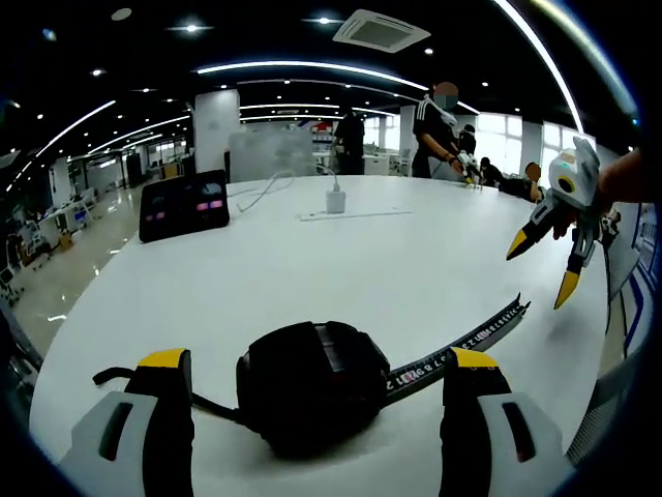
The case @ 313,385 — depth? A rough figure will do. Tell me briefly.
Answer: Depth: 8 cm.
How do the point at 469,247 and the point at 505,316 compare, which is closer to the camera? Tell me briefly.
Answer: It looks like the point at 505,316 is nearer.
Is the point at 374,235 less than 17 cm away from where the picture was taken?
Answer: No.
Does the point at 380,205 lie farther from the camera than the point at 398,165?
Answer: No.
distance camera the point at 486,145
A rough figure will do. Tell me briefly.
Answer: Maybe 372 cm.
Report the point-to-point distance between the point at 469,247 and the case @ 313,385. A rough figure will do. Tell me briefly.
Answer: That's roughly 43 cm.
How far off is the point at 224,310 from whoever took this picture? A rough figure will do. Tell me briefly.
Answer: Depth: 23 cm.
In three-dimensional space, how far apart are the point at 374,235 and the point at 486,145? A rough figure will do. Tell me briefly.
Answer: It's about 561 cm.
